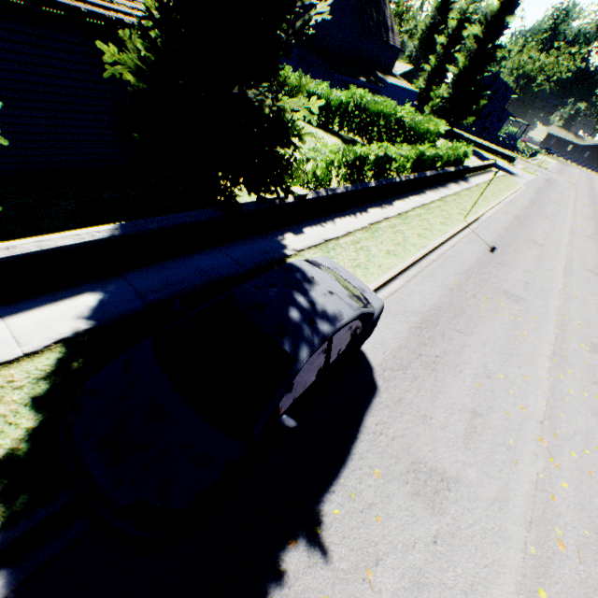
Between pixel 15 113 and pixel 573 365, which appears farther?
pixel 573 365

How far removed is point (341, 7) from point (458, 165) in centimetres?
2206

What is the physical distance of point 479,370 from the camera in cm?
669

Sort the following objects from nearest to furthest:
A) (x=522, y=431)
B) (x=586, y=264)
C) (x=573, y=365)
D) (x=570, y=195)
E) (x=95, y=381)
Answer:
1. (x=95, y=381)
2. (x=522, y=431)
3. (x=573, y=365)
4. (x=586, y=264)
5. (x=570, y=195)

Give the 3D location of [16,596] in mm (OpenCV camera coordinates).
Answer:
(-2511, 2644, 2656)

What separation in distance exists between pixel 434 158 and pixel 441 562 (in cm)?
2041

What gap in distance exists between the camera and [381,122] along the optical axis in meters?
20.9

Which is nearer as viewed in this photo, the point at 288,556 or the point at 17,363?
the point at 288,556

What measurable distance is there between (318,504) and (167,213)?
7305mm

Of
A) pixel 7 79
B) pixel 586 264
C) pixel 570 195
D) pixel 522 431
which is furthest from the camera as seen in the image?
pixel 570 195

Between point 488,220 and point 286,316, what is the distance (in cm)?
1674

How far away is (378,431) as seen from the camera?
4.87m

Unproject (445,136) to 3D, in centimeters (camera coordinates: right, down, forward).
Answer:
(2027, -2247, 4144)

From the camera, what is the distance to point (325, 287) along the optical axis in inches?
178

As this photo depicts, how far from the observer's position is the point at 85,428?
2.92 meters

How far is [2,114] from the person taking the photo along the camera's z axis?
633 centimetres

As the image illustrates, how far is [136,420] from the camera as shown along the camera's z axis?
301 cm

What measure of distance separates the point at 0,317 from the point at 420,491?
21.8 feet

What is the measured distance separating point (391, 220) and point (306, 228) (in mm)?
4274

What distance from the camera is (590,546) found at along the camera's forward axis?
4438mm

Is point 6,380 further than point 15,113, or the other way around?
point 15,113

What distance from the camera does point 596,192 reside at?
4406cm

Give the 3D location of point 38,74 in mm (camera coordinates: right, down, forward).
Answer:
(-5535, -4779, 6359)
